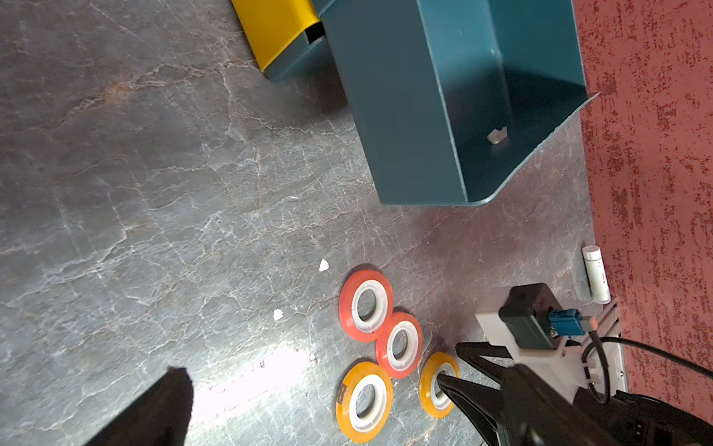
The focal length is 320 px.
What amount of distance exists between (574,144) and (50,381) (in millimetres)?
719

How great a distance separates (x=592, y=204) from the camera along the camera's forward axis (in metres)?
0.69

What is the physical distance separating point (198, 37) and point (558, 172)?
1.820ft

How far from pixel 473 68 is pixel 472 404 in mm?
259

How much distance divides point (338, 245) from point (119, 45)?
7.36 inches

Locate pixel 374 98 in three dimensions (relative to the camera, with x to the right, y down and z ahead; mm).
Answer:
(9, -59, 159)

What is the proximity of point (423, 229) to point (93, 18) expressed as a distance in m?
0.29

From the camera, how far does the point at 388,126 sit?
160mm

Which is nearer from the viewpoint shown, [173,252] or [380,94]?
[380,94]

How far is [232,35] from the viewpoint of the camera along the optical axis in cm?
21.2

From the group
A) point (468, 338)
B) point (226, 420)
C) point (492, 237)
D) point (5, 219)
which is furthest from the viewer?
point (492, 237)

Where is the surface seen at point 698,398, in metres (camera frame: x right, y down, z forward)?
(0.616, 0.293, 0.623)

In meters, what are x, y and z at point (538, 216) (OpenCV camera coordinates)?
(0.270, -0.011, 0.491)

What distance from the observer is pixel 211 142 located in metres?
0.20

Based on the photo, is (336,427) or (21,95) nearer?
(21,95)

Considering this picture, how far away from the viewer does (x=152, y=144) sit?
184mm

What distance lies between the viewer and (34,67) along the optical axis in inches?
6.00

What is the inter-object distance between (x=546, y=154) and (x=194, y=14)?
1.689 ft

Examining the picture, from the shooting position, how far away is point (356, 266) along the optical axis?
0.913 feet

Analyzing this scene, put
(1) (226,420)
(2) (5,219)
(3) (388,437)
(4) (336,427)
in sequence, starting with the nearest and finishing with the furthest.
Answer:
(2) (5,219)
(1) (226,420)
(4) (336,427)
(3) (388,437)

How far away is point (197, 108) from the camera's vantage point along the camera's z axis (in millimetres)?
199

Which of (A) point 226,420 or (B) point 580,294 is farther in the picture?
(B) point 580,294

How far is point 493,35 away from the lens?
0.27 meters
